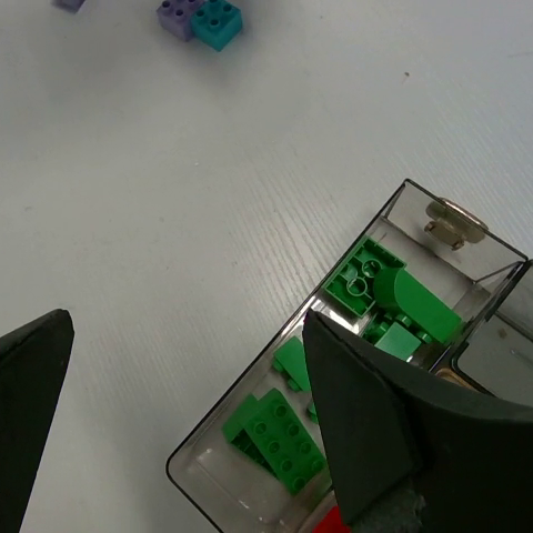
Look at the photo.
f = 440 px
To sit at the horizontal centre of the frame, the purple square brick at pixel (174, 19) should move right.
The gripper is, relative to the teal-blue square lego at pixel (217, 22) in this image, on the left.
